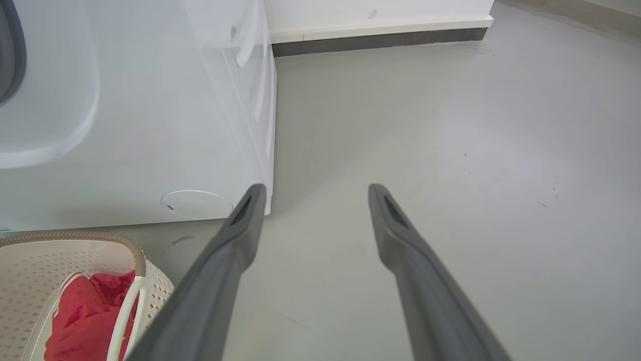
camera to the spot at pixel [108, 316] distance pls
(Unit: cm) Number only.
35.5
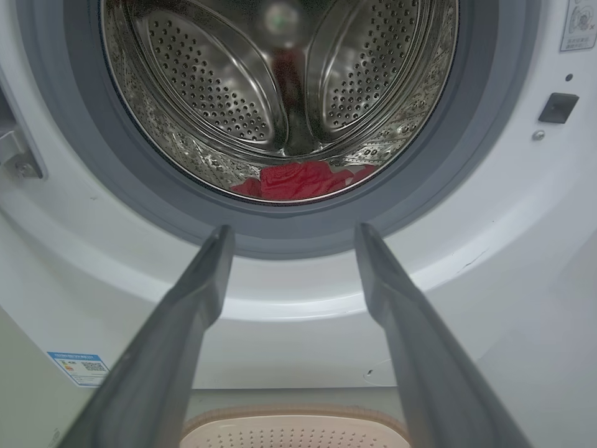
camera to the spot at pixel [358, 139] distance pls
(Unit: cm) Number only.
62.5
